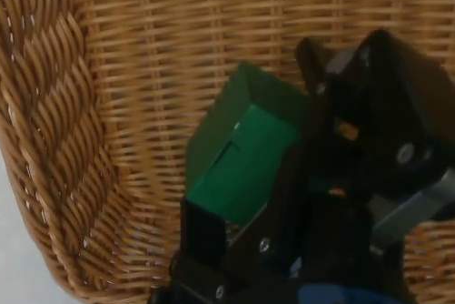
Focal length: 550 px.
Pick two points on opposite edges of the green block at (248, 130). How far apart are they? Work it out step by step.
Physical size ≈ 6.6 cm
Edges: (208, 211), (275, 78)
Size in pixels = √((275 − 208)² + (211 − 78)²) = 149 px
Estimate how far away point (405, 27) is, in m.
0.240
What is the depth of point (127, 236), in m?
0.293
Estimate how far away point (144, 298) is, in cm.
27.6
